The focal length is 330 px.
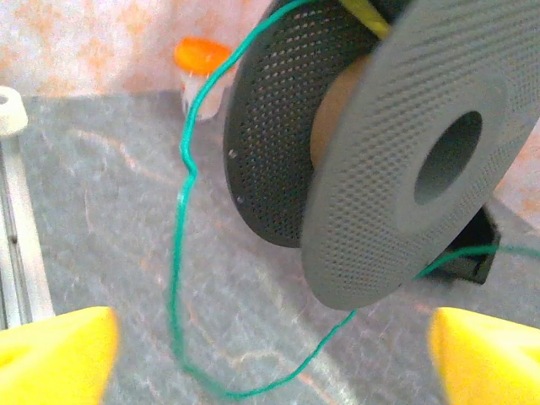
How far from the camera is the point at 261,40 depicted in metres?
0.145

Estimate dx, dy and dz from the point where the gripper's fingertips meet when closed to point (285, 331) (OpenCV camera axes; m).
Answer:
(0.012, 0.100, 0.246)

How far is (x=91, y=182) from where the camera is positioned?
418 mm

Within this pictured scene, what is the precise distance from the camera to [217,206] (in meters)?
0.439

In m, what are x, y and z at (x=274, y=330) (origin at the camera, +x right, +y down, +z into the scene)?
(0.001, 0.134, 0.337)

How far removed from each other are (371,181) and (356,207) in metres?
0.012

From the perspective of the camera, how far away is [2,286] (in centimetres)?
31.1

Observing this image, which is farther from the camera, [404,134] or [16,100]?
[16,100]

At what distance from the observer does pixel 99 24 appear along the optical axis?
55.1 cm

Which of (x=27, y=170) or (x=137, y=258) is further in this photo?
(x=27, y=170)

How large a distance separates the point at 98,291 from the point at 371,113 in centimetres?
32.0

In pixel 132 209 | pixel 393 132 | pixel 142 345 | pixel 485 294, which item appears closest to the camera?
pixel 393 132

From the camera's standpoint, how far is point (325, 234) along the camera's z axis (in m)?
0.132

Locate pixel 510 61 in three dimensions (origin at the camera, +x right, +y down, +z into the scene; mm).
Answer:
(108, -63, 148)

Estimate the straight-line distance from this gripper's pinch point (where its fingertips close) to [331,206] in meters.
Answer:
0.050

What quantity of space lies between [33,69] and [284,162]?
1.887 feet

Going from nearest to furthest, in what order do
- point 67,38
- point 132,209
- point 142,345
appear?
point 142,345
point 132,209
point 67,38

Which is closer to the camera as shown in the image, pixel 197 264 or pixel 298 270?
pixel 197 264

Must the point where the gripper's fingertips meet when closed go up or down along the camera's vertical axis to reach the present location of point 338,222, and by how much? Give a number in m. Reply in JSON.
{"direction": "up", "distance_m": 0.026}

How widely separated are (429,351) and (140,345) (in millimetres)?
300

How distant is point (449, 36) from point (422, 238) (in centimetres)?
12.1

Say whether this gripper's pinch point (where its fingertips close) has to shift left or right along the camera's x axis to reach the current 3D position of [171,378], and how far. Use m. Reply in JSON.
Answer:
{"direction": "left", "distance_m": 0.089}

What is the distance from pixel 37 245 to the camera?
34.3 centimetres

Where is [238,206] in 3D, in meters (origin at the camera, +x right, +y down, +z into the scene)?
(-0.020, 0.004, 0.185)

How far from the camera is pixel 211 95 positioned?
53.9cm

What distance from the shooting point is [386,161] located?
13.0 cm

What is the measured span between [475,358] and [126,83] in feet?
2.328
